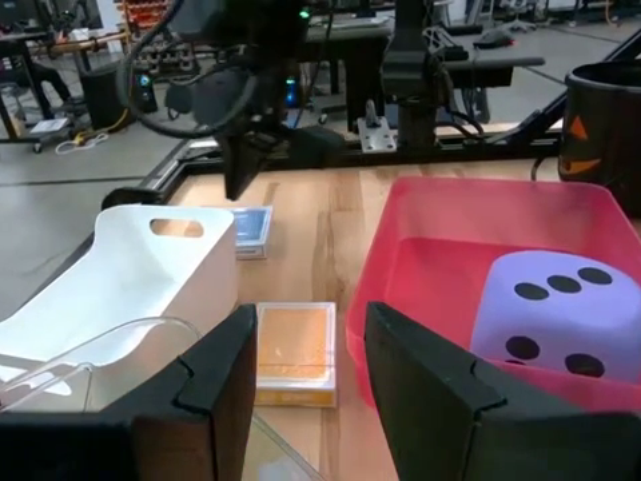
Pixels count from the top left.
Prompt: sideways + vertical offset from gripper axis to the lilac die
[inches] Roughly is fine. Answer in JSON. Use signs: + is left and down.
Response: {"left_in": -6, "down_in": 2}

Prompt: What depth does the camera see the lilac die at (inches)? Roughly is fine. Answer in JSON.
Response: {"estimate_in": 9}

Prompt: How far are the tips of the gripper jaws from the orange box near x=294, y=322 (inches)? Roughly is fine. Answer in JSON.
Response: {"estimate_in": 9}

